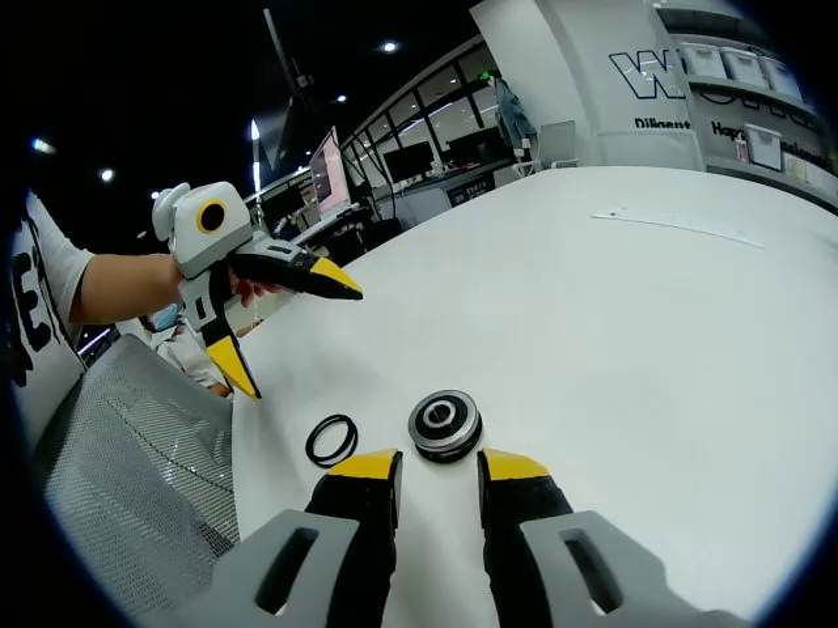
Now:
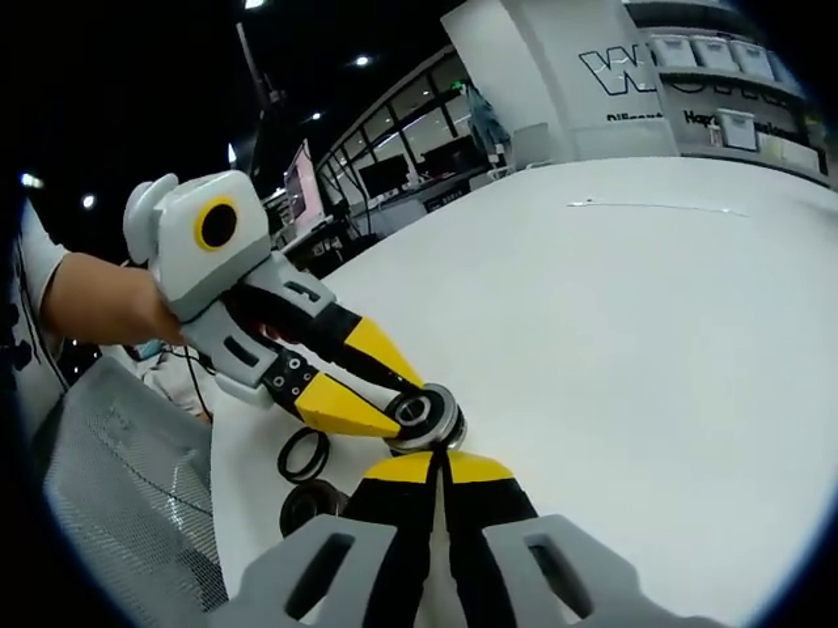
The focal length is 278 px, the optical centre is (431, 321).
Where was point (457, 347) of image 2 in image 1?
[479, 351]
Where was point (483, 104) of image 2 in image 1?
[511, 97]
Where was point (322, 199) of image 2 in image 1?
[347, 182]
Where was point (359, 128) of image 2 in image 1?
[384, 113]
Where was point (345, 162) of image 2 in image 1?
[368, 145]
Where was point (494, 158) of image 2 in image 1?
[519, 153]
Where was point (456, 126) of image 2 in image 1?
[482, 116]
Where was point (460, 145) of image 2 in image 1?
[485, 137]
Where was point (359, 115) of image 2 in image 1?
[385, 100]
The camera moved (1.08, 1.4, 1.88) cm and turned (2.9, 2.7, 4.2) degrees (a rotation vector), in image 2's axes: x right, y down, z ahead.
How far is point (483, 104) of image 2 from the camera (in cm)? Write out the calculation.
Match in image 1: (511, 97)
Lens distortion: too large to triangulate
Depth by eye ≈ 174.0 cm
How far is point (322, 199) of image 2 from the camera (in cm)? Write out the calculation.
Match in image 1: (347, 182)
Lens distortion: too large to triangulate
Depth by eye ≈ 66.5 cm
